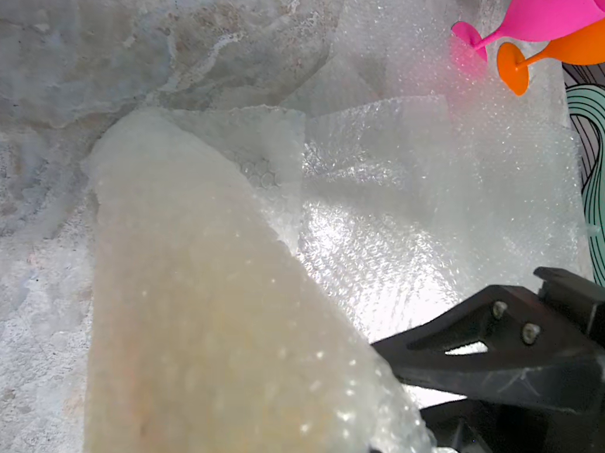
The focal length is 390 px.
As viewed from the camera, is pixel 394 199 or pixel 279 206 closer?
pixel 279 206

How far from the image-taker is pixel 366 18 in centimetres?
43.7

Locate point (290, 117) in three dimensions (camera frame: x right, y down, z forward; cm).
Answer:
(-0.9, -9.6, 38.1)

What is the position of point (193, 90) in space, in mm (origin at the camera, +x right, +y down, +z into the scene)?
(-89, -106, 346)

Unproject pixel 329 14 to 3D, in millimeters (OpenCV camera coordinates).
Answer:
(30, -207, 416)

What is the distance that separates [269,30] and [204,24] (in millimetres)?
60

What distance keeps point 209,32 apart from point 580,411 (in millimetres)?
363

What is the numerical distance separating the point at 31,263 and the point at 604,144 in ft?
2.656

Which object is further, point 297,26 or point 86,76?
point 297,26

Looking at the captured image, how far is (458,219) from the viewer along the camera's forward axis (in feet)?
1.536

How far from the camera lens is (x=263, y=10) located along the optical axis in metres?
0.383

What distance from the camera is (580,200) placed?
59.8 centimetres

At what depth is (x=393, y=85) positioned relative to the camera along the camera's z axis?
444 mm

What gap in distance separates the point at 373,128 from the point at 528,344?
312 millimetres

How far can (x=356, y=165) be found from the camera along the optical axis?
40.8 cm

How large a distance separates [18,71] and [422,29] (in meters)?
0.406

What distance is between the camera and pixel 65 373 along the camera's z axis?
0.287 m

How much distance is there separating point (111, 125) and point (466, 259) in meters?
0.393

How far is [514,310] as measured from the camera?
0.520ft

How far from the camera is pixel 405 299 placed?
0.418m

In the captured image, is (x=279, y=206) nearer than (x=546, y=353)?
No

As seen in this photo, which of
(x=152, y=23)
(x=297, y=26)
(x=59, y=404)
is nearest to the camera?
(x=59, y=404)

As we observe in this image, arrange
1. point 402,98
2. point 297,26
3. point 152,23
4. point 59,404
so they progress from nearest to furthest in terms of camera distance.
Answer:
point 59,404 → point 152,23 → point 297,26 → point 402,98
